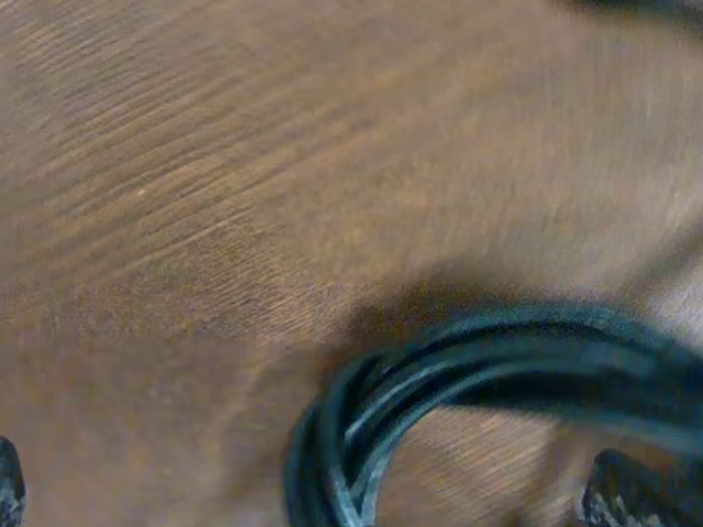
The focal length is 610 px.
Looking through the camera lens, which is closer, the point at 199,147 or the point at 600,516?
the point at 600,516

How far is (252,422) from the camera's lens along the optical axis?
0.602 feet

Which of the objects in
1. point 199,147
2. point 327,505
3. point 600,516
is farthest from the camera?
point 199,147

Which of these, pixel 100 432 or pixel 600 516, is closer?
pixel 600 516

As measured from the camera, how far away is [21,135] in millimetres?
200

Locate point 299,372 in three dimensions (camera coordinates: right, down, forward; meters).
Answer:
(-0.016, 0.033, 0.184)

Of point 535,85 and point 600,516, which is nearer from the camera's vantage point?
point 600,516

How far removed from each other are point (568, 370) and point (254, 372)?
91 millimetres

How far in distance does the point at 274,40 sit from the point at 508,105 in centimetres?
7.7

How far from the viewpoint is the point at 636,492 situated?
0.278 feet

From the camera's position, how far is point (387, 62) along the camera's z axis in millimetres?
191

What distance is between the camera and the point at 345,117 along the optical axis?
0.625 ft

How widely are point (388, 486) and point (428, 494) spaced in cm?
1.1

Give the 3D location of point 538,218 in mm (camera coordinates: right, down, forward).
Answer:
(55, -13, 182)

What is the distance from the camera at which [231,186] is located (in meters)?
0.191

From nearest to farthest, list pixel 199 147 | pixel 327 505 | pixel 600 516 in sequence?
pixel 600 516 → pixel 327 505 → pixel 199 147

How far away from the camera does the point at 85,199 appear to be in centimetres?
19.5

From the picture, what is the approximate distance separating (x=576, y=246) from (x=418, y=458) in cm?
7.7

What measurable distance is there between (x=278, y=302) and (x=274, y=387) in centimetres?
2.6

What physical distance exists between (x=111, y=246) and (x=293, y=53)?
0.085 m

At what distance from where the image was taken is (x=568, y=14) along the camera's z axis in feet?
0.615

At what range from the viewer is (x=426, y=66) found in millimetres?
190

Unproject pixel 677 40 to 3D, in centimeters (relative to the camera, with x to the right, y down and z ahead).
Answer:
(9.6, -6.6, 18.4)
